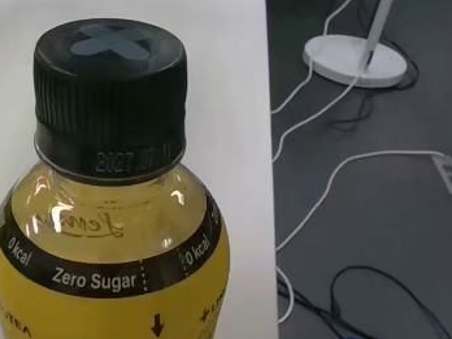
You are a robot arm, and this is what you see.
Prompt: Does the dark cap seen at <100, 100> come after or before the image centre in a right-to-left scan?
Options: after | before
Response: after

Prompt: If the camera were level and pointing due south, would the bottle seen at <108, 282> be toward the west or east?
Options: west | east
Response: east

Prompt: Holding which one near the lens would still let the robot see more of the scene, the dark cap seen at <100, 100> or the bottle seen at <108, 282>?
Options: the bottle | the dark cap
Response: the dark cap

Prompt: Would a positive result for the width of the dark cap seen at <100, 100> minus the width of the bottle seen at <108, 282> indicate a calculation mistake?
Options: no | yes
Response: yes

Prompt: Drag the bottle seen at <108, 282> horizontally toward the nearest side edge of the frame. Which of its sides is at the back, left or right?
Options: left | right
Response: right

